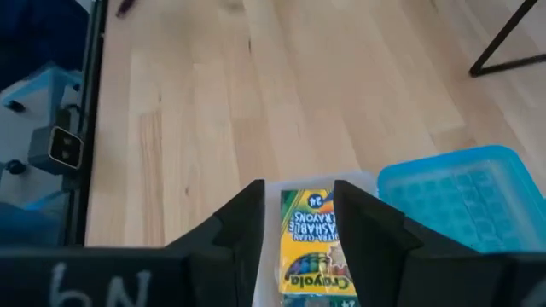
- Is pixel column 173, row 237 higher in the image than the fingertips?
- No.
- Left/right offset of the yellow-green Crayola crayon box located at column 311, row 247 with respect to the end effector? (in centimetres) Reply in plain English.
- Just about 2.8 cm to the right.
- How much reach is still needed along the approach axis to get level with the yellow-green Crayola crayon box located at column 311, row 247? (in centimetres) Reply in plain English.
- That'd be 11.4 cm.
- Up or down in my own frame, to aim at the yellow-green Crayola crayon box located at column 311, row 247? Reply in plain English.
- It's down.
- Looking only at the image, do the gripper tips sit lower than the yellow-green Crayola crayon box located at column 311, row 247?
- No.
